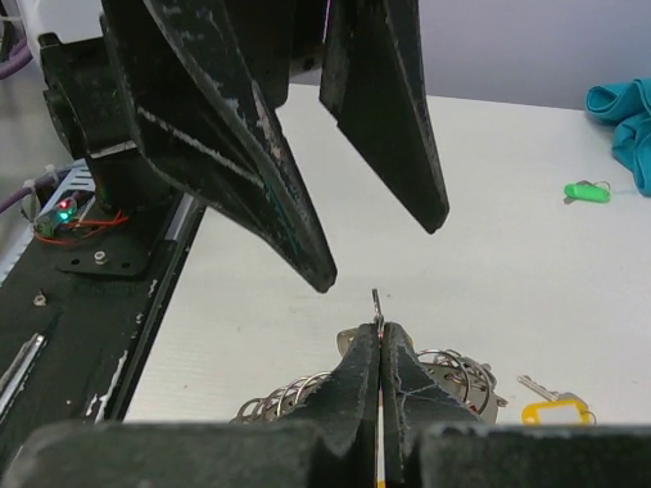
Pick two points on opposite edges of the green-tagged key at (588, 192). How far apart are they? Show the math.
Real size ≈ 4.8 cm
Edges: (564, 190), (608, 195)
Apparent size = √((608 − 564)² + (195 − 190)²) = 44 px
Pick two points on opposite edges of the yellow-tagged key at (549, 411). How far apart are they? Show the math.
Real size ≈ 4.7 cm
Edges: (523, 412), (588, 411)
Apparent size = √((588 − 523)² + (412 − 411)²) = 65 px
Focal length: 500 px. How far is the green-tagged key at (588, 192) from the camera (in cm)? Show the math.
Depth = focal length × real size / apparent size = 500 × 4.8 / 44 = 54.5 cm
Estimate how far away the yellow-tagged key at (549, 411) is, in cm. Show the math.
Depth = focal length × real size / apparent size = 500 × 4.7 / 65 = 36.2 cm
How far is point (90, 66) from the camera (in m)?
0.343
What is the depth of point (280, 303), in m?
0.403
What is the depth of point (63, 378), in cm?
34.1
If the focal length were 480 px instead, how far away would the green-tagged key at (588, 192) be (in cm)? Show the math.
Depth = focal length × real size / apparent size = 480 × 4.8 / 44 = 52.4 cm
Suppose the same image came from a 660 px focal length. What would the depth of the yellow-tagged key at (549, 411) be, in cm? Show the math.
Depth = focal length × real size / apparent size = 660 × 4.7 / 65 = 47.7 cm
